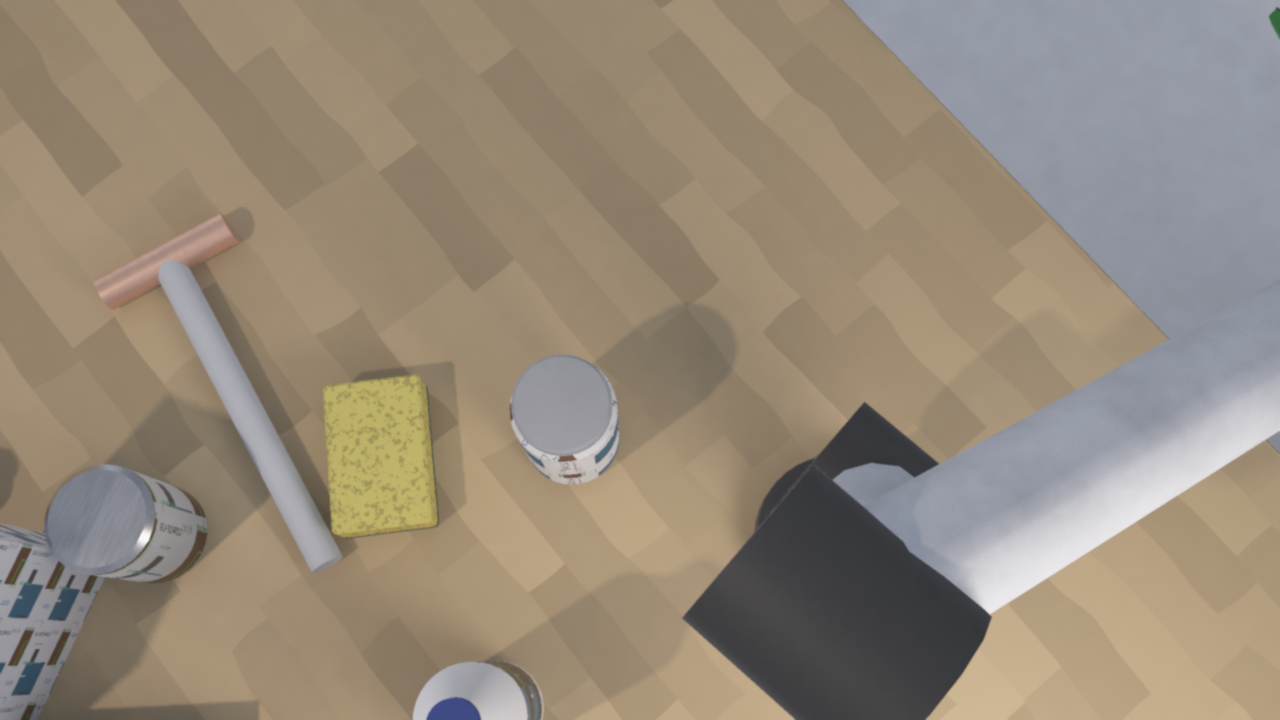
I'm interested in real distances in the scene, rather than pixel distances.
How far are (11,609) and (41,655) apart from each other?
7.7cm

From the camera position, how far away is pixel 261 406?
36.09 inches

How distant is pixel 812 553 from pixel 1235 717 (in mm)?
570

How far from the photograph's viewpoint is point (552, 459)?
806 mm

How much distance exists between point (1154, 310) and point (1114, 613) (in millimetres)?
1113

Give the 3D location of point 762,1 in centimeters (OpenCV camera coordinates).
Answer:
(10.4, -30.5, 101.7)

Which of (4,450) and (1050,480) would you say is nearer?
(1050,480)

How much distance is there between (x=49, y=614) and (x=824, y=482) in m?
0.606

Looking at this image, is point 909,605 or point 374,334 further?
point 374,334

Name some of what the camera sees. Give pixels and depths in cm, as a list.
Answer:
- hammer [224,371]: 91.3 cm
- sponge [380,457]: 88.6 cm

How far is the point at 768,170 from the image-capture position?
3.215ft

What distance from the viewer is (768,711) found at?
878 mm

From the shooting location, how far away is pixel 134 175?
97.9 centimetres

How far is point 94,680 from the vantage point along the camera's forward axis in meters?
0.883

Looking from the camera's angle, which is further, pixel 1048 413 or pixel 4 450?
pixel 4 450

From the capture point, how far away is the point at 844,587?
1.568ft

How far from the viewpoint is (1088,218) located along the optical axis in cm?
191.3

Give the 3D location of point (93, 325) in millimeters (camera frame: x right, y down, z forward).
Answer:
(-434, -27, 949)
